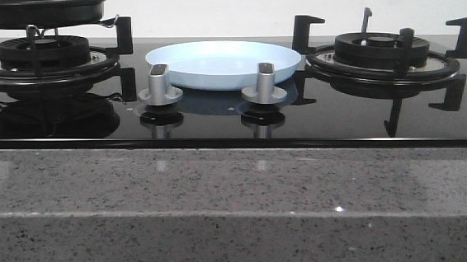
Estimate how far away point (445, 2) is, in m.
0.756
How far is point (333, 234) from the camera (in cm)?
23.7
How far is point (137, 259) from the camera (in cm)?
24.6
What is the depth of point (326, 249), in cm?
24.1
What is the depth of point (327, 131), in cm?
85.0
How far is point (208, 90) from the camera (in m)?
0.418
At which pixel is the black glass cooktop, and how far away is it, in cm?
(206, 119), 86.1 cm
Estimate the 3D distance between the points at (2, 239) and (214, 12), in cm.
62.7
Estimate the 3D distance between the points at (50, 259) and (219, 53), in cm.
39.5
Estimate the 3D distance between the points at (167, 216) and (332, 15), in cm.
66.3
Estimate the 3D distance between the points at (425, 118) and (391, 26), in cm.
20.7
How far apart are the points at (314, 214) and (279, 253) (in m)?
0.032
